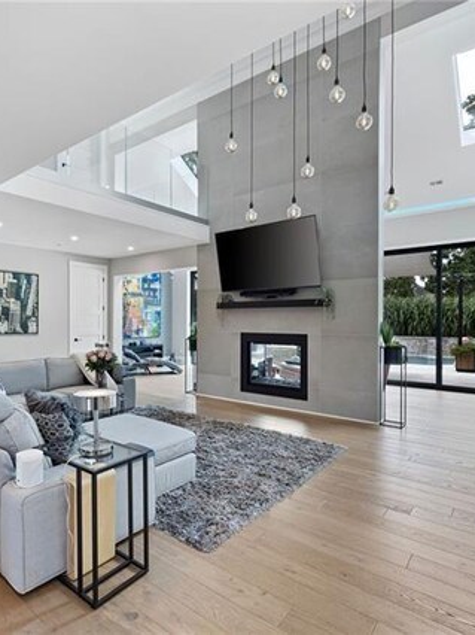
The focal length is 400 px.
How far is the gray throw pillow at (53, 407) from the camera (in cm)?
256.1
